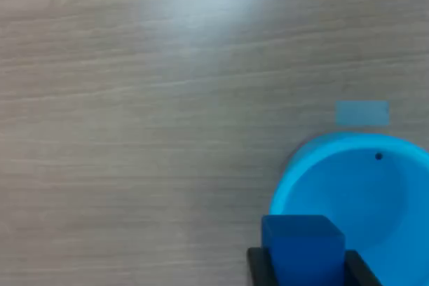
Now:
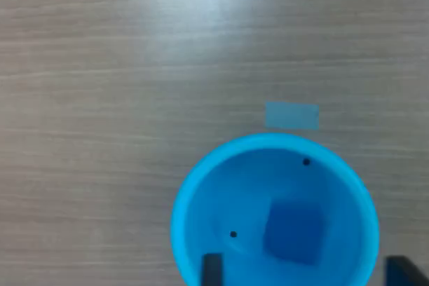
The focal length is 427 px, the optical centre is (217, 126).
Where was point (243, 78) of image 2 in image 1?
[313, 81]
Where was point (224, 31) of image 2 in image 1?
[292, 37]
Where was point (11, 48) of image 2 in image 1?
[90, 67]
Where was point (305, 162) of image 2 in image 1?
[377, 157]
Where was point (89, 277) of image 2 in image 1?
[174, 276]
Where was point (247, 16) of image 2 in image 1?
[314, 21]
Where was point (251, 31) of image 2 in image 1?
[318, 35]
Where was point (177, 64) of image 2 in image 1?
[248, 72]
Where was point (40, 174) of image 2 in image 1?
[123, 182]
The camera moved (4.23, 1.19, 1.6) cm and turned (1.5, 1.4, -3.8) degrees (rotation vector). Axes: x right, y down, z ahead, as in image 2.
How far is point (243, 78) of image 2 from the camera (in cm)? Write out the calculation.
In image 1: (313, 81)
Lens distortion: small
With the camera's turn undone = (313, 81) rotated by (-1.5, -1.4, 3.8) degrees = (304, 99)
Parallax in x = 304 − 243 = 61 px
Pixels from centre = 304 − 217 = 87 px
Depth = (focal length × move right − pixels from centre × move ahead) / parallax = (427 × 4.23 − 87 × 1.6) / 61 = (1806.21 − 139.2) / 61 = 1667.01 / 61 = 27.3 cm
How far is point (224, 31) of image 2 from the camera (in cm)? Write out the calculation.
In image 1: (292, 37)
Lens distortion: small
With the camera's turn undone = (292, 37) rotated by (-1.5, -1.4, 3.8) degrees = (286, 54)
Parallax in x = 286 − 224 = 62 px
Pixels from centre = 286 − 217 = 69 px
Depth = (focal length × move right − pixels from centre × move ahead) / parallax = (427 × 4.23 − 69 × 1.6) / 62 = (1806.21 − 110.4) / 62 = 1695.81 / 62 = 27.4 cm
